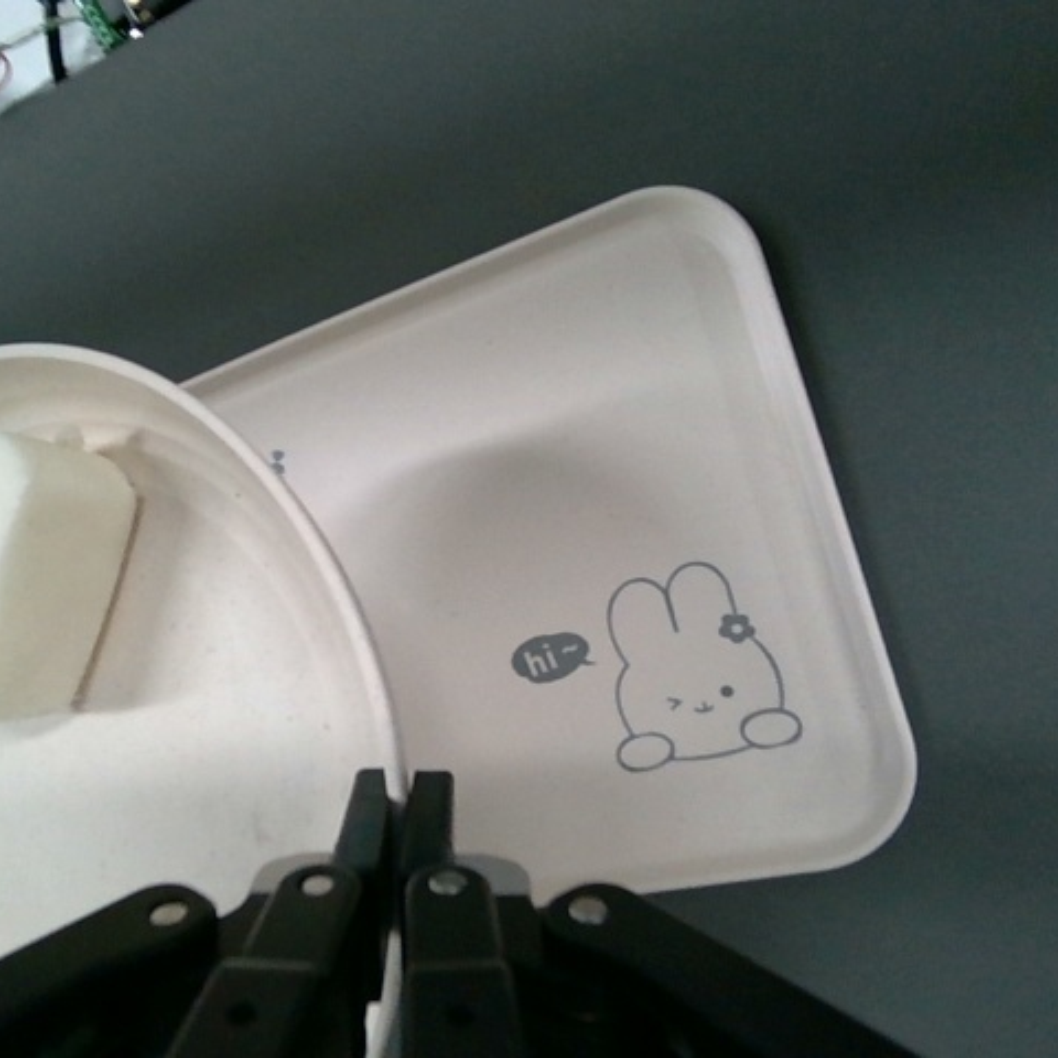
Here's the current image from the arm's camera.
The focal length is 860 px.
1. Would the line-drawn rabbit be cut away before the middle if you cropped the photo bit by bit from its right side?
Yes
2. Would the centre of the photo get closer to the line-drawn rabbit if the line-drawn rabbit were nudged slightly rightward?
No
